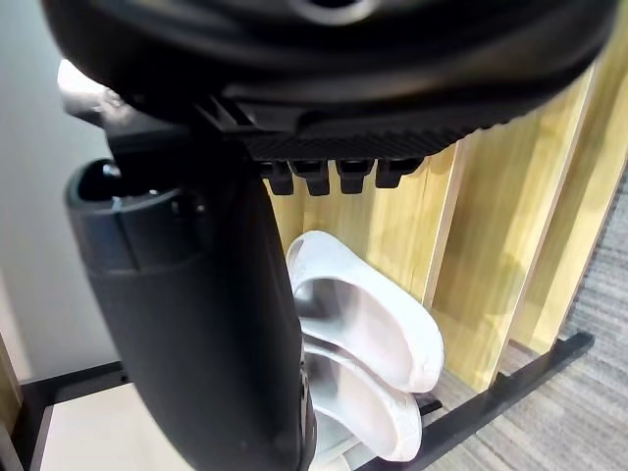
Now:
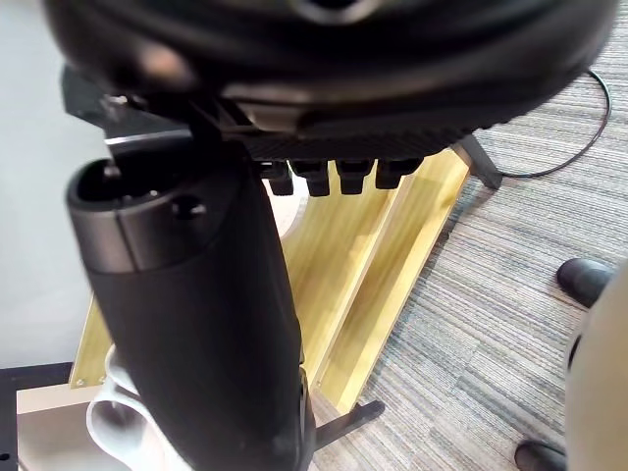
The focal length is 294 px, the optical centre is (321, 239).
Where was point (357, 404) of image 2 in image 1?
[559, 338]
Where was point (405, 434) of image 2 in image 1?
out of view
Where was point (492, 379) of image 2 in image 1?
out of view
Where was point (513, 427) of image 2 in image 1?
out of view
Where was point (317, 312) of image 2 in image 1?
[513, 215]
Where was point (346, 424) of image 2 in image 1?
[557, 360]
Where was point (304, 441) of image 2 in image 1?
on the gripper
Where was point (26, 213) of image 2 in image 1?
hidden
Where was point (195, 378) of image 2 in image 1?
on the gripper
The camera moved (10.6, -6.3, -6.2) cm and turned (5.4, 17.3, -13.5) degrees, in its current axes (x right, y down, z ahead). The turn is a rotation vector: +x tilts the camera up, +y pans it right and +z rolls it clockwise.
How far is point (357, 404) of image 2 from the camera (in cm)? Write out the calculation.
Same point in image 1: (559, 338)
Lens distortion: small
Without the rotation = (559, 338) rotated by (-5.4, -17.3, 13.5) degrees = (417, 389)
Parallax in x = 417 − 357 = 60 px
Pixels from centre = 417 − 321 = 96 px
Depth = (focal length × move right − pixels from centre × move ahead) / parallax = (294 × 10.6 − 96 × (-6.2)) / 60 = (3116.4 − (-595.2)) / 60 = 3711.6 / 60 = 61.9 cm
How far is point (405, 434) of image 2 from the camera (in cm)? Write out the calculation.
Same point in image 1: out of view, so can't triangulate
Estimated depth ≈ 59.8 cm
